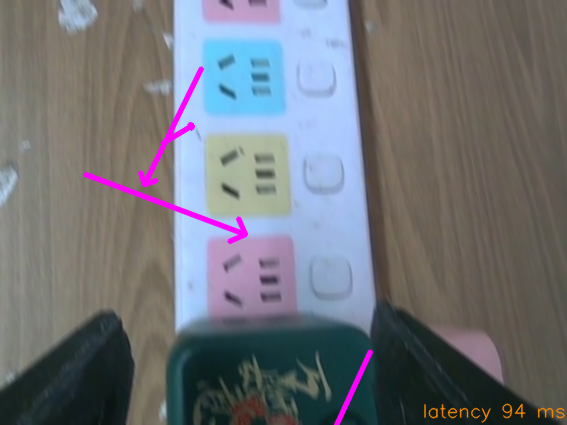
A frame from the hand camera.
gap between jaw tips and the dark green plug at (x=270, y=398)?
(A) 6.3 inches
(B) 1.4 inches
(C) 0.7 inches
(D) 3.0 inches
(B) 1.4 inches

